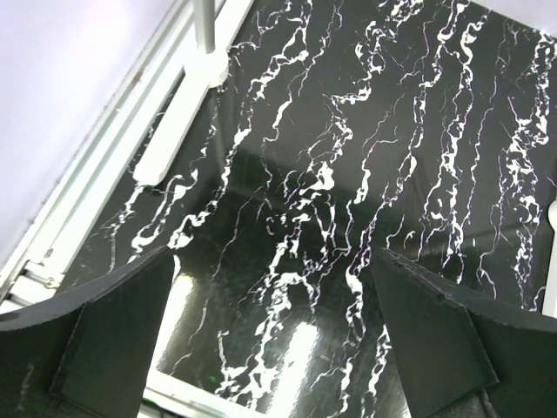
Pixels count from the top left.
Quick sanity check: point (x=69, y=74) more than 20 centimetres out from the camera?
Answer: Yes.
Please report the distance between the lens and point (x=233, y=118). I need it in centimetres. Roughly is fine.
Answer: Roughly 46 centimetres.
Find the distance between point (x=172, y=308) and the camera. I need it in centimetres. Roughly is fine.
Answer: Roughly 39 centimetres.
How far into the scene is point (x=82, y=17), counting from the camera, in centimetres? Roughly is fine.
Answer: Roughly 37 centimetres.
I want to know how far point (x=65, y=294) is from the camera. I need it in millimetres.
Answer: Roughly 92 millimetres.
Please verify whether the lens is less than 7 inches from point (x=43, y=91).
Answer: No.
